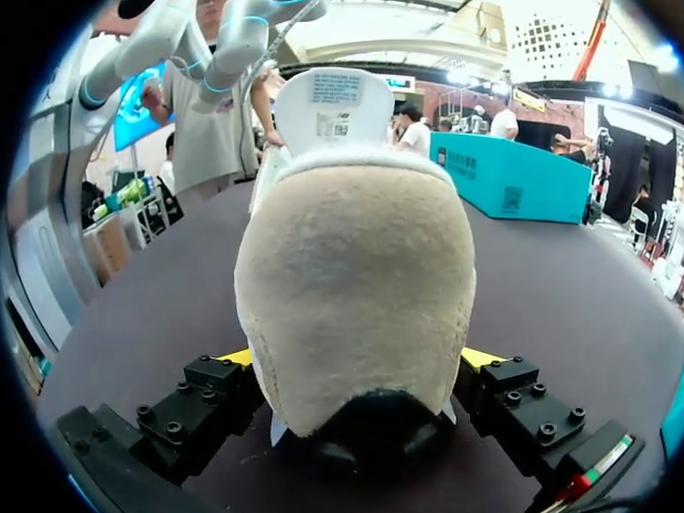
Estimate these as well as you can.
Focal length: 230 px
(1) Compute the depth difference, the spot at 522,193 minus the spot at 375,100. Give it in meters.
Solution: 0.183 m
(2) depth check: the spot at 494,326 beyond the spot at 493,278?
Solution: no
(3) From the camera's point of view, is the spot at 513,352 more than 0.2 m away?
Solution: no
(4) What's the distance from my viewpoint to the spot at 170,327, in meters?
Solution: 0.163 m
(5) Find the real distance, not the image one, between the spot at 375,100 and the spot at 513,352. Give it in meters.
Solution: 0.194 m
